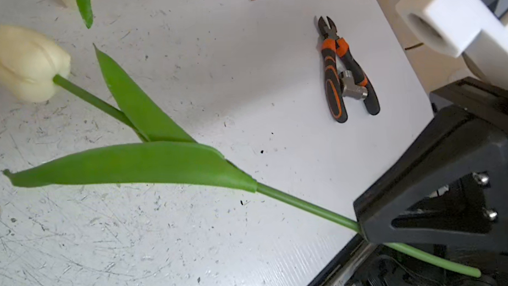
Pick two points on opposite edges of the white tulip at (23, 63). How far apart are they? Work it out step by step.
Actual size ≈ 4.0 cm
Edges: (7, 88), (44, 35)
Size in the image = √((44 - 7)² + (88 - 35)²) = 65 px
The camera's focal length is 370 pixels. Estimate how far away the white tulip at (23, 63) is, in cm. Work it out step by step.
Depth = focal length · actual size / size in the image = 370 · 4.0 / 65 = 22.8 cm
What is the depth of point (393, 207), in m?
0.194
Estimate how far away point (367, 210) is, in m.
0.202
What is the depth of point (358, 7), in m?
0.629
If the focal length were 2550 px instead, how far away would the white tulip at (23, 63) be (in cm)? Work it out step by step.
Depth = focal length · actual size / size in the image = 2550 · 4.0 / 65 = 156.9 cm
